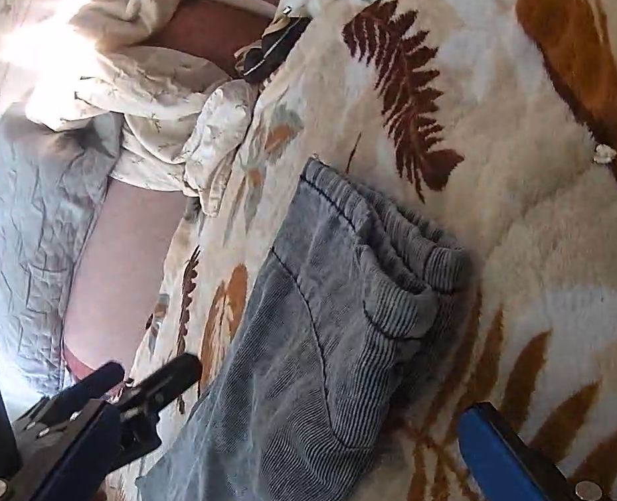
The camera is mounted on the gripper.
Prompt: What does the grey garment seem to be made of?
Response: Ribbed fabric, like corduroy

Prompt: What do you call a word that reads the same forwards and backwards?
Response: It's called a palindrome.

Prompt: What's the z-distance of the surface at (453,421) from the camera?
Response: About 12.4 cm.

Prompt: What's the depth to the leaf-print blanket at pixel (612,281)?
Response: About 8.6 cm.

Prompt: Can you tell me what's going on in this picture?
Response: A grey ribbed garment lies on a cream blanket with brown and orange leaf patterns, with rumpled bedding behind it and dark gripper parts at the edges of the view.

